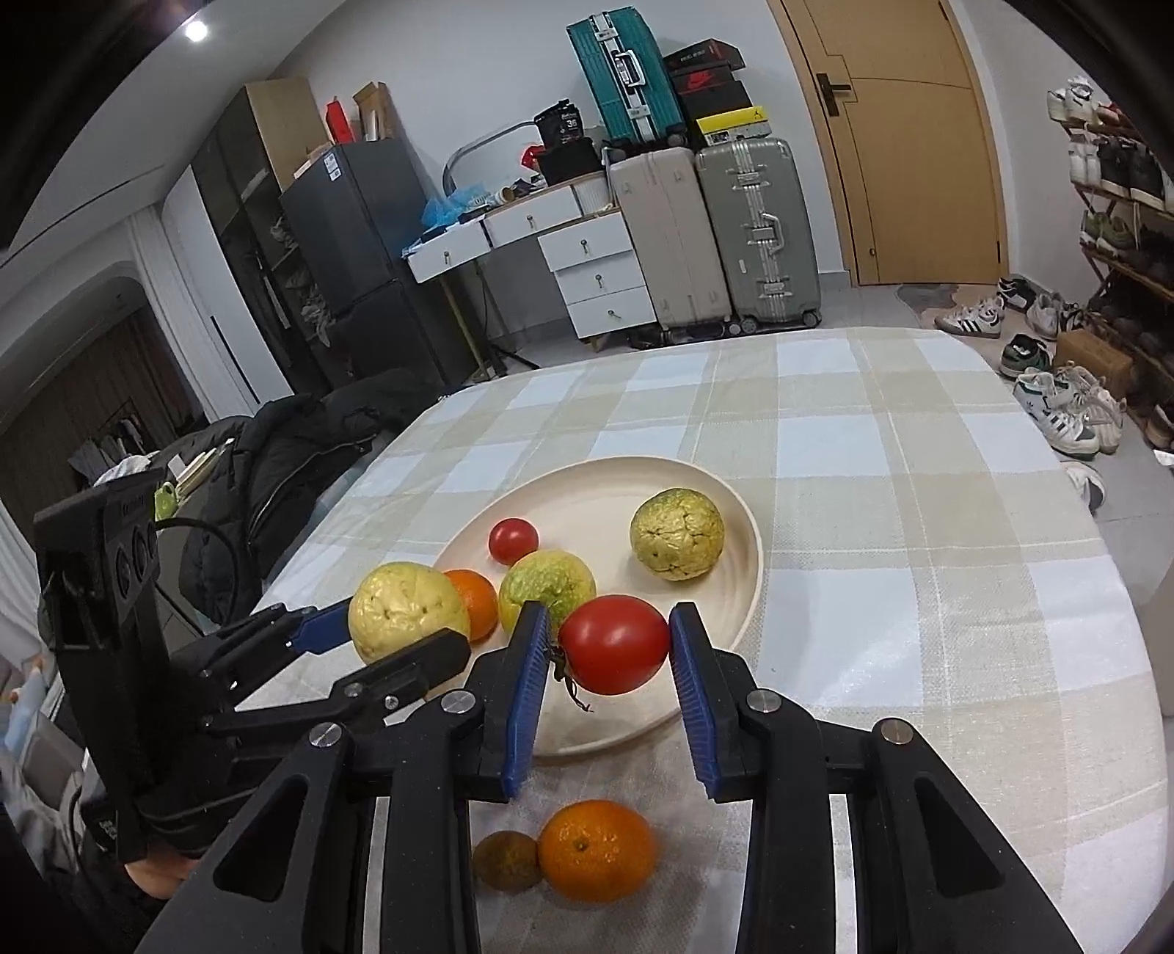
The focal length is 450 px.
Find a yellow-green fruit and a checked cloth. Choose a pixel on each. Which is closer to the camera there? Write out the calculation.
Yellow-green fruit: pixel (679, 531), depth ≈ 22.5 cm
Checked cloth: pixel (943, 584), depth ≈ 19.1 cm
Depths: 19.1 < 22.5
Answer: checked cloth
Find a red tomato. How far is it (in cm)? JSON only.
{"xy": [613, 641], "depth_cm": 11.1}
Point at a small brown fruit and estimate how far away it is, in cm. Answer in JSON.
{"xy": [507, 856], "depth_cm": 13.6}
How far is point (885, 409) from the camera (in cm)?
32.3
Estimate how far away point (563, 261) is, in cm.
177.5
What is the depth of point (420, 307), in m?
2.030
